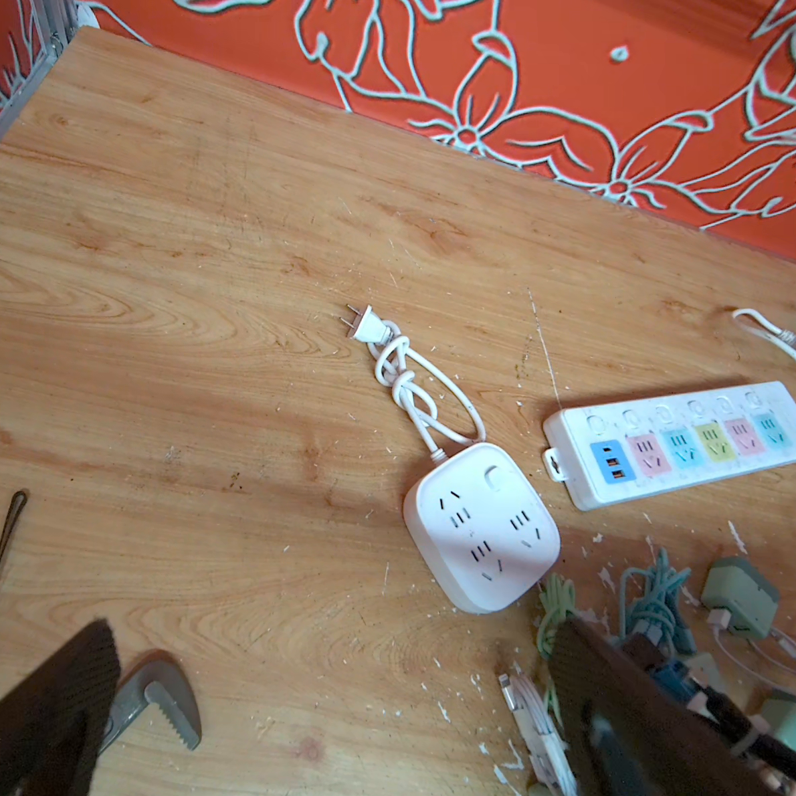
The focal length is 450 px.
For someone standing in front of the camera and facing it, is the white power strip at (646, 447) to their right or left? Left.
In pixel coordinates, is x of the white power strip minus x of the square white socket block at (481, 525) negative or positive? Positive.
